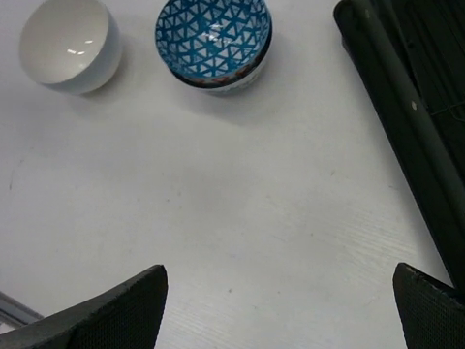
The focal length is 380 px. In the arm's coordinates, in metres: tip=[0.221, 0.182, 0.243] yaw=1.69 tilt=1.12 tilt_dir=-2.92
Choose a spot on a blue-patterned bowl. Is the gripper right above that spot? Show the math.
Blue-patterned bowl: pixel (214, 24)
Where the gripper would land: (335, 292)
Gap right in the image ≈ -0.121 m
Gap up in the image ≈ 0.292 m
Image right, in the arm's axes = (cos(yaw), sin(yaw)) = (cos(1.69), sin(1.69)) = (-0.119, 0.993)
Image up, in the arm's axes = (-sin(yaw), cos(yaw)) = (-0.993, -0.119)
Move = gap right × image right + gap up × image up = -0.121 × (-0.119, 0.993) + 0.292 × (-0.993, -0.119) = (-0.276, -0.155) m
Target = tip + move = (0.221, 0.182) + (-0.276, -0.155) = (-0.055, 0.027) m
Distance to move = √((-0.276)² + (-0.155)²) = 0.317 m
Lined up (within 0.02 m)? 0.317 ≥ 0.02, so no
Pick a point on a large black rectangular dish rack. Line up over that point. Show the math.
Large black rectangular dish rack: pixel (441, 48)
Where the gripper would land: (335, 292)
Gap right in the image ≈ 0.113 m
Gap up in the image ≈ 0.225 m
Image right, in the arm's axes = (cos(yaw), sin(yaw)) = (cos(1.69), sin(1.69)) = (-0.119, 0.993)
Image up, in the arm's axes = (-sin(yaw), cos(yaw)) = (-0.993, -0.119)
Move = gap right × image right + gap up × image up = 0.113 × (-0.119, 0.993) + 0.225 × (-0.993, -0.119) = (-0.237, 0.085) m
Target = tip + move = (0.221, 0.182) + (-0.237, 0.085) = (-0.016, 0.267) m
Distance to move = √((-0.237)² + 0.085²) = 0.252 m
Lined up to begin with (within 0.02 m)? 0.252 ≥ 0.02, so no
